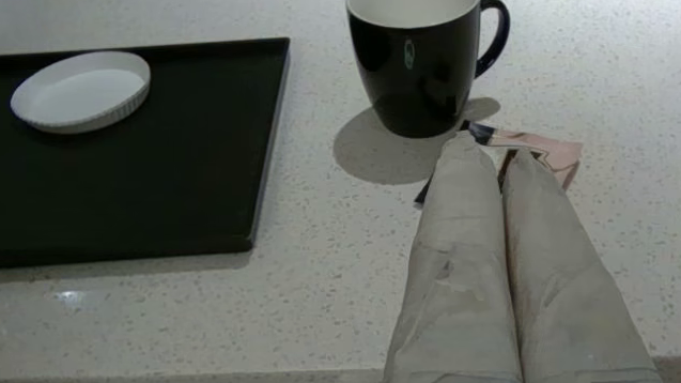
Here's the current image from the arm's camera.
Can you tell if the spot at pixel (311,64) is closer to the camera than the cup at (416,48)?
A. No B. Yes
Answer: A. No
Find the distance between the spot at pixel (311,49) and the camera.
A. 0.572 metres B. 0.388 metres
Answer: A. 0.572 metres
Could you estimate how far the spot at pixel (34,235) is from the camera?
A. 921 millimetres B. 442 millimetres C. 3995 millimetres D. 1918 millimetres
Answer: B. 442 millimetres
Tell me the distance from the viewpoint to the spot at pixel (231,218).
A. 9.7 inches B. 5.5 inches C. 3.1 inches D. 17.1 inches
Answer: D. 17.1 inches
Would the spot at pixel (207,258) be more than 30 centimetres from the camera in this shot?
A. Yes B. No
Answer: A. Yes
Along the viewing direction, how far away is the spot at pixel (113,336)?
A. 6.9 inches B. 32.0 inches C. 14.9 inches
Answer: C. 14.9 inches
